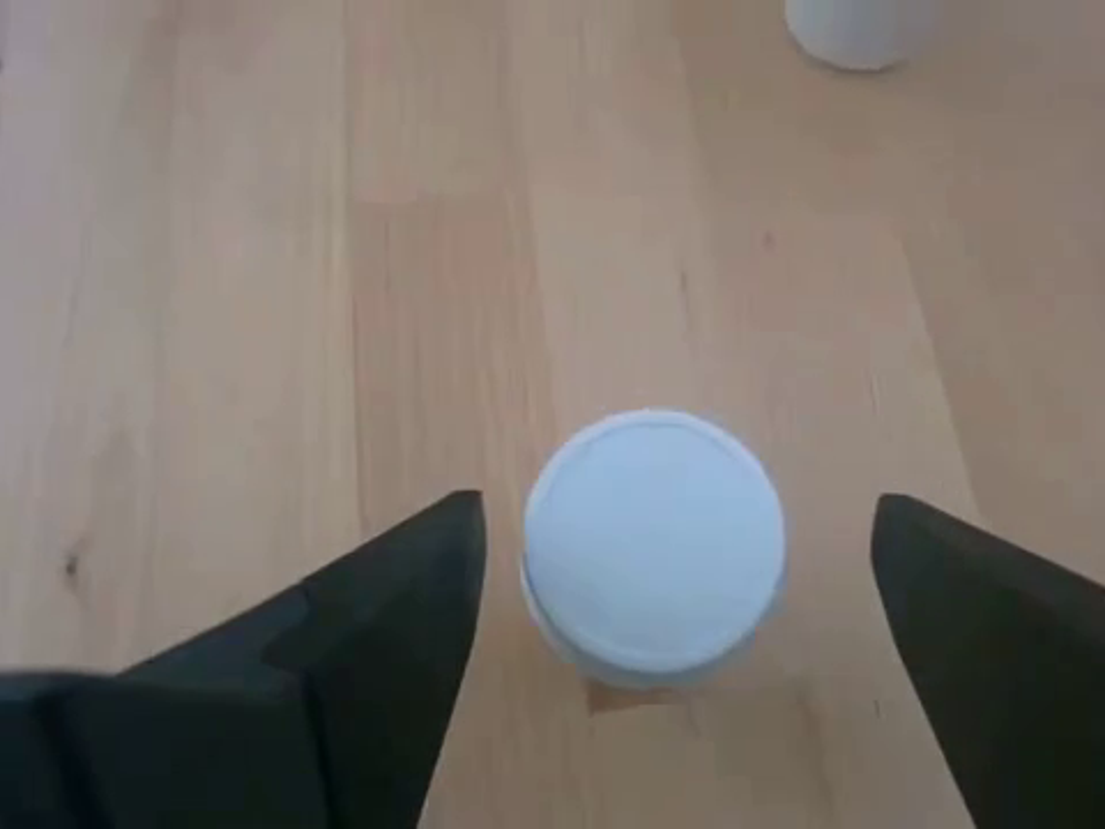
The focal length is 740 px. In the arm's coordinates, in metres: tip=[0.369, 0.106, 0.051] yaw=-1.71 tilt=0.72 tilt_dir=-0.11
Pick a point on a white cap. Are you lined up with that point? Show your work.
White cap: pixel (654, 533)
Going straight down, the gripper lands at: (683, 540)
Error right in the image ≈ -0.004 m
Error up in the image ≈ -0.001 m
Image right, in the arm's axes = (cos(yaw), sin(yaw)) = (cos(-1.71), sin(-1.71)) = (-0.139, -0.990)
Image up, in the arm's axes = (-sin(yaw), cos(yaw)) = (0.990, -0.139)
Move = error right * image right + error up * image up = -0.004 * (-0.139, -0.990) + (-0.001) * (0.990, -0.139) = (0.000, 0.004) m
Target = tip + move = (0.369, 0.106) + (0.000, 0.004) = (0.369, 0.110) m
Distance to move = sqrt(0.000^2 + 0.004^2) = 0.004 m
Lined up (within 0.02 m)? 0.004 < 0.02, so yes
